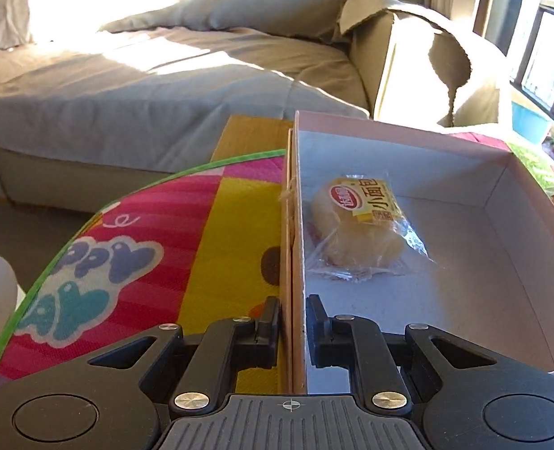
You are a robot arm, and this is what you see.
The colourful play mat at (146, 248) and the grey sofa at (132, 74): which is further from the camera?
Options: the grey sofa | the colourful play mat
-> the grey sofa
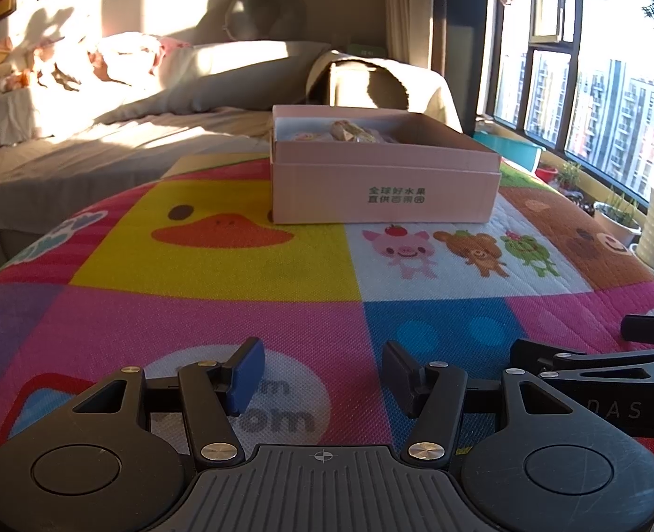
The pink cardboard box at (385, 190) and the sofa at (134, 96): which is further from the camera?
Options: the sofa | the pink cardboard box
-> the sofa
